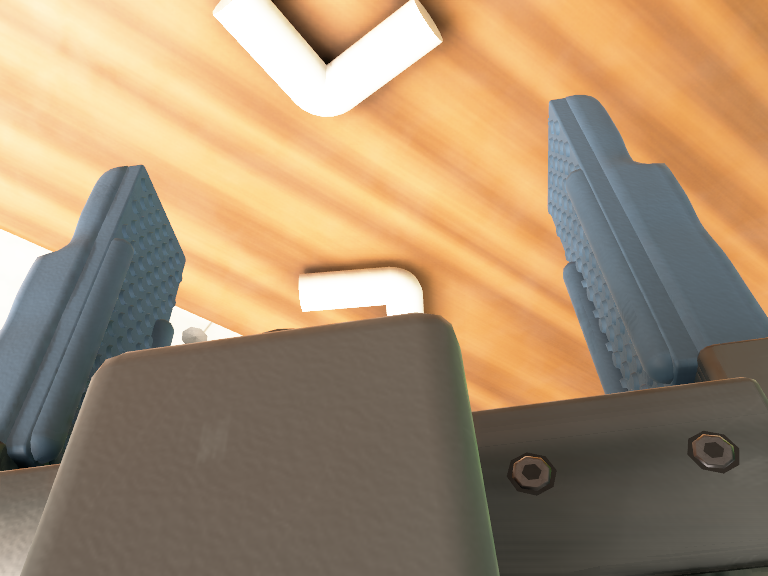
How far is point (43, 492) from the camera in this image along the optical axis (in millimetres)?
76

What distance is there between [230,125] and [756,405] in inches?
16.83

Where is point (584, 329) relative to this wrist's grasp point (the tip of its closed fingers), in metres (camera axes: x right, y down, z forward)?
(0.044, 0.031, -0.029)

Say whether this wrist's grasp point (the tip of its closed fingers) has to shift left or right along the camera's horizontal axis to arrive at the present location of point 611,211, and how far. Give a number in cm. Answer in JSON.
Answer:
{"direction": "right", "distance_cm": 4.5}

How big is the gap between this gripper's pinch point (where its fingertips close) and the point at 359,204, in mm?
348

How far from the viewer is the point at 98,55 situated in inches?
16.56

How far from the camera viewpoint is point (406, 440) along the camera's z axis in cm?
4.7

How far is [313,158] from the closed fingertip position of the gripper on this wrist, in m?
0.33

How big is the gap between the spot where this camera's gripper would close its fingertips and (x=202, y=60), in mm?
312

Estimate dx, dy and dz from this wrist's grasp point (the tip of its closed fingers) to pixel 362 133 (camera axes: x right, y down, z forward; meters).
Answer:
(-0.008, -0.081, 0.307)

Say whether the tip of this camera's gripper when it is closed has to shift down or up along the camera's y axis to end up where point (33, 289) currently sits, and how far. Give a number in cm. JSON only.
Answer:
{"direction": "down", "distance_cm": 2.4}

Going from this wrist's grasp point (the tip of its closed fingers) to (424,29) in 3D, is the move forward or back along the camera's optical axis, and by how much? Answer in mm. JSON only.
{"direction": "forward", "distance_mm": 232}

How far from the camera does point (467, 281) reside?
21.94 inches

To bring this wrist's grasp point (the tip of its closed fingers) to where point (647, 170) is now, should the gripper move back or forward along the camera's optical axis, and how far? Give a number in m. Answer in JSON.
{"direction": "back", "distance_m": 0.037}

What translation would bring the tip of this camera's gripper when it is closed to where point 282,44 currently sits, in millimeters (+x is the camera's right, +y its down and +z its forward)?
(-51, -116, 237)

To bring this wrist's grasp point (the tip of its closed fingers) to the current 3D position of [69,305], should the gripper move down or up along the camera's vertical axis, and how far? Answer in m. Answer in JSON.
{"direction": "down", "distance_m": 0.026}

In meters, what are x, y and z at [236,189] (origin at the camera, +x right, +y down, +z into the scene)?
(-0.105, -0.070, 0.489)

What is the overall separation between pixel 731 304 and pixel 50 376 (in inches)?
3.91

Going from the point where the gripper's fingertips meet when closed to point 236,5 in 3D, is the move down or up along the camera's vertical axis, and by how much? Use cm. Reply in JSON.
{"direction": "up", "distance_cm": 13.1}

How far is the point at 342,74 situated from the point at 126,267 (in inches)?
12.07
